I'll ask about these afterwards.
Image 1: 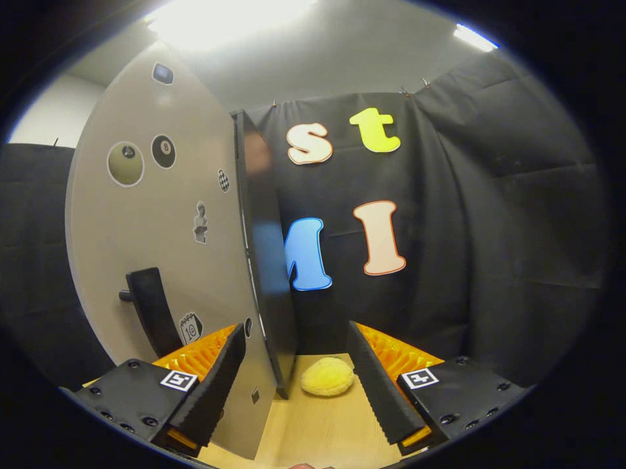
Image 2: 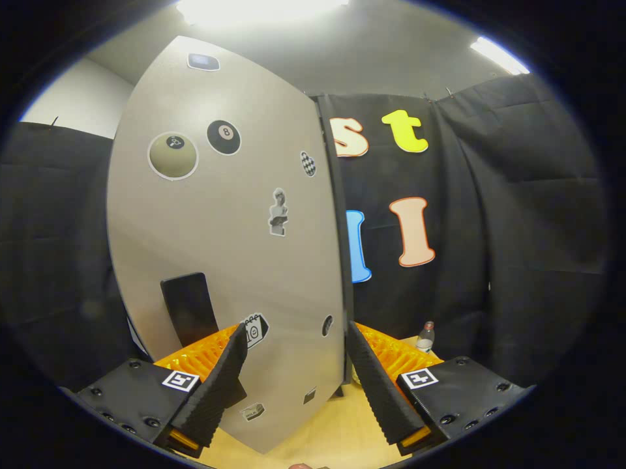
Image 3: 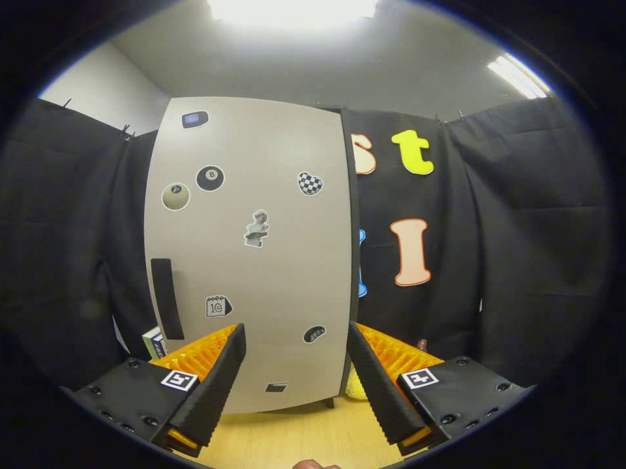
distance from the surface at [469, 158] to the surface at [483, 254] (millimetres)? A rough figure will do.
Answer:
492
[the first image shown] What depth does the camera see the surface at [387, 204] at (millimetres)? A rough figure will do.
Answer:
773
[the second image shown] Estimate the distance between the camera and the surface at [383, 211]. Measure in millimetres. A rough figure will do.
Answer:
797
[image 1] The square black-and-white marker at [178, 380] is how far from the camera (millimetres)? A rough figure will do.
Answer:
56
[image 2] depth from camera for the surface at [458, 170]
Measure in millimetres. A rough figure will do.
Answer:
727
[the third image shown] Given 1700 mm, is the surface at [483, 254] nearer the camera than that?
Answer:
Yep.
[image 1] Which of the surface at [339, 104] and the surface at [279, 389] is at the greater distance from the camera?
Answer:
surface at [339, 104]
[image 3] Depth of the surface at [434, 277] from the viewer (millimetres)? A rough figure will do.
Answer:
776
